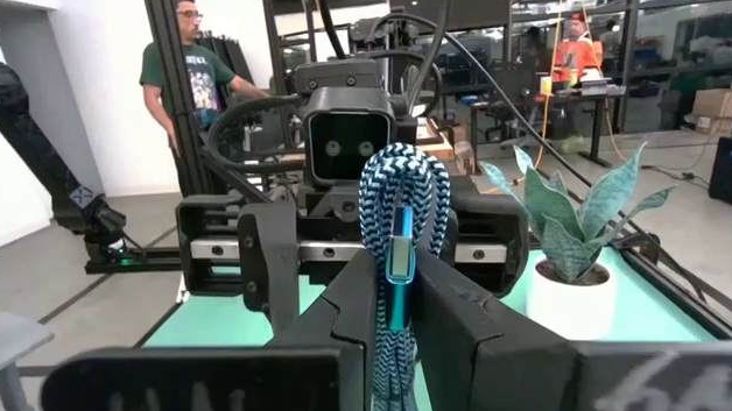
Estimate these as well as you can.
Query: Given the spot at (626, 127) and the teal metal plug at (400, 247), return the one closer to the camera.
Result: The teal metal plug at (400, 247).
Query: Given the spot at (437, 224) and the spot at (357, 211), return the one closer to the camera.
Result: The spot at (437, 224).
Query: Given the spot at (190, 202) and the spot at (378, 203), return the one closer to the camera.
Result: The spot at (378, 203).
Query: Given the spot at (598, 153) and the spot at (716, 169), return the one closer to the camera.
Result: The spot at (716, 169).
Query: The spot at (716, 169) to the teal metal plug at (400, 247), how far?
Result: 3673 mm.
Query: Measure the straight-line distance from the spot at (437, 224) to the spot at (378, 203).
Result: 18 mm.
